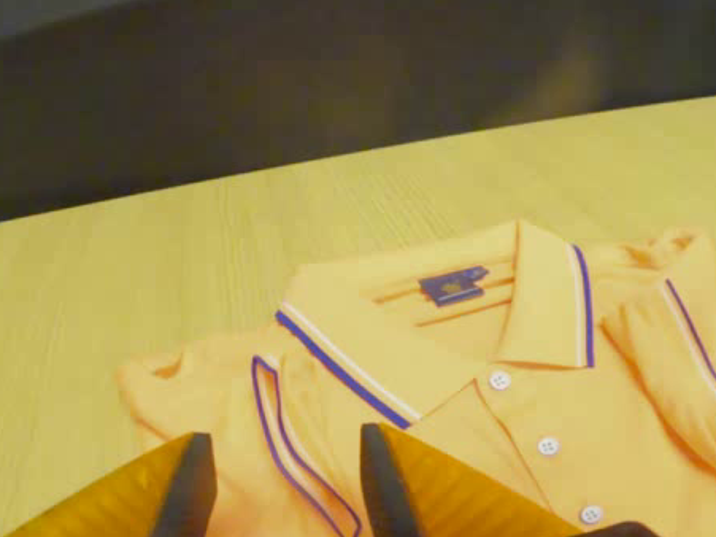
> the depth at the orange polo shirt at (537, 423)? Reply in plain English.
Close to 20.7 cm.
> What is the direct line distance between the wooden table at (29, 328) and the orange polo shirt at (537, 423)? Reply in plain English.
Roughly 30.1 cm.
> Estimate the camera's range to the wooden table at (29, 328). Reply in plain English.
Close to 27.8 cm.
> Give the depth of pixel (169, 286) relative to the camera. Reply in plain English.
Around 31.3 cm.
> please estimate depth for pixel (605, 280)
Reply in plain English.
It's about 26.6 cm away.
